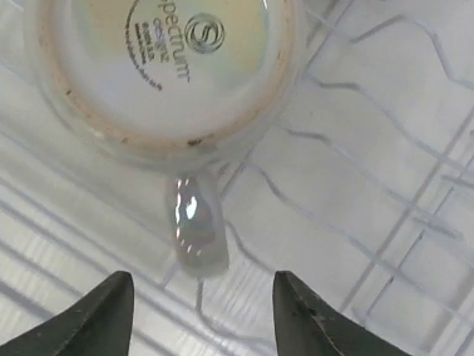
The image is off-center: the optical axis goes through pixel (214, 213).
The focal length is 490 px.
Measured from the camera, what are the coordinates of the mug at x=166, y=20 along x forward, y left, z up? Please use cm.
[14.1, 1.4, 5.6]
